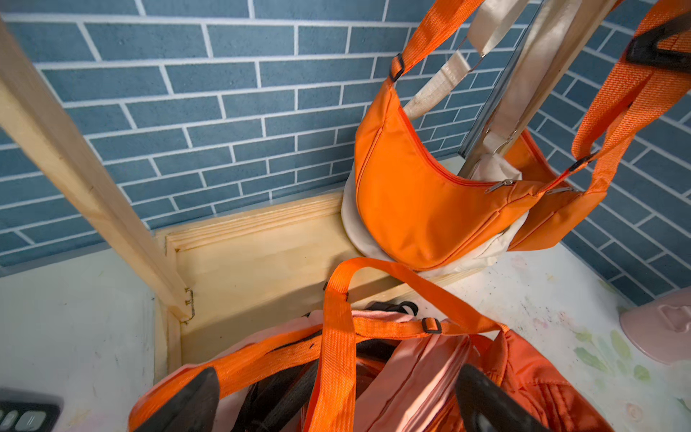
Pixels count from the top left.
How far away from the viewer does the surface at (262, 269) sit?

42.3cm

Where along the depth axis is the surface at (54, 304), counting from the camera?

35.8cm

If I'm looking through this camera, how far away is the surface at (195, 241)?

40.9cm

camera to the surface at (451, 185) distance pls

32.6cm

